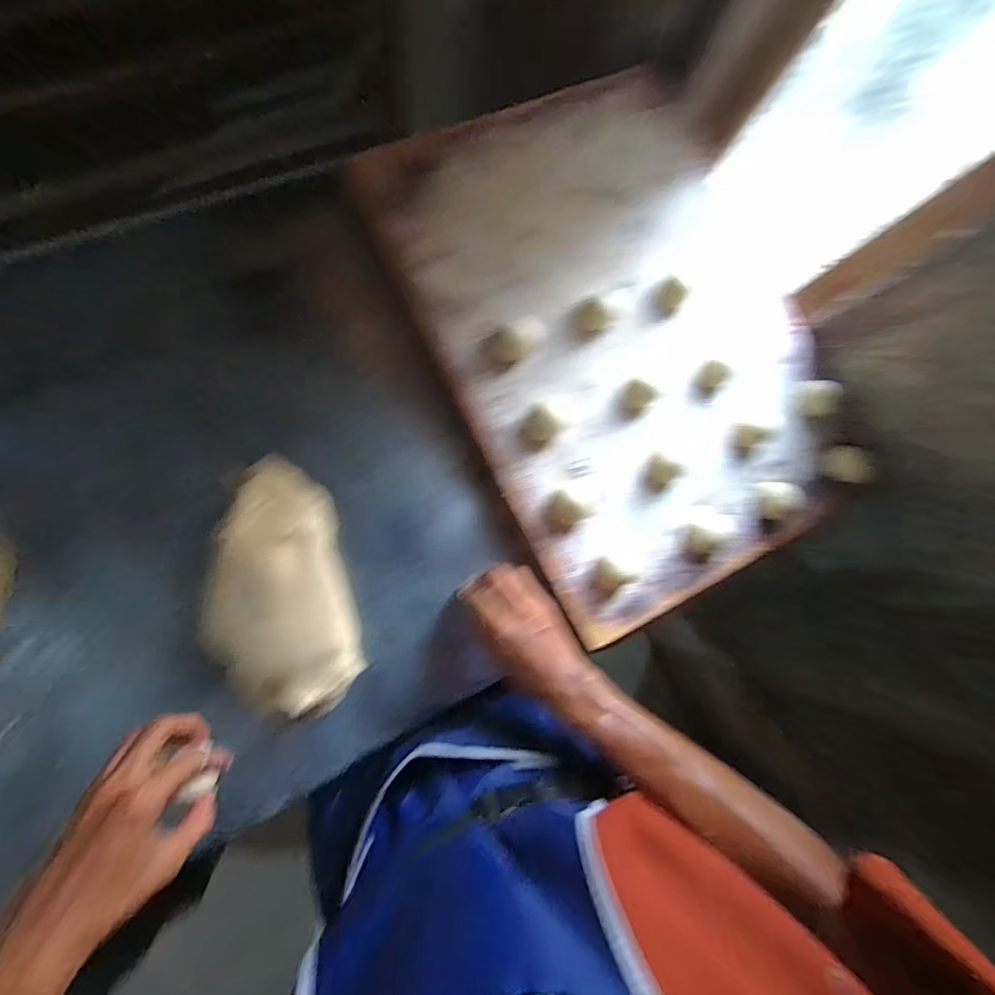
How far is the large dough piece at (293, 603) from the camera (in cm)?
41.7
